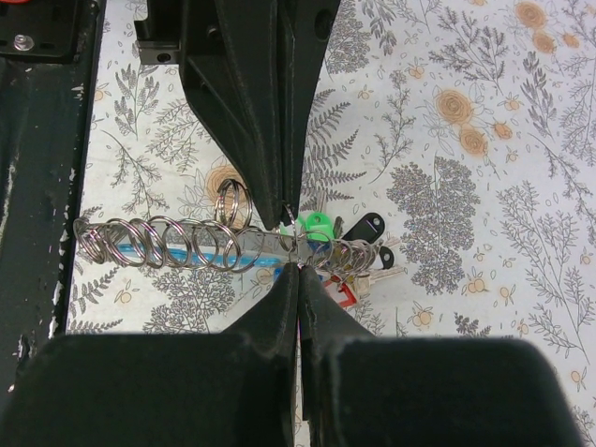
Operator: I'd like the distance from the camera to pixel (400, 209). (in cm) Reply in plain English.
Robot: The camera sees pixel (400, 209) at a depth of 32.1 cm.
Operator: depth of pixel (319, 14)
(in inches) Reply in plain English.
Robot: The distance from the camera to pixel (319, 14) is 5.0 in.
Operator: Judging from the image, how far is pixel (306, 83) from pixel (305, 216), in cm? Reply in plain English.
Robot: The vector from pixel (306, 83) to pixel (305, 216) has a length of 17.4 cm.
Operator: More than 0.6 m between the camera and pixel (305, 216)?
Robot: no
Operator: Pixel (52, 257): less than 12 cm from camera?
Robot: no
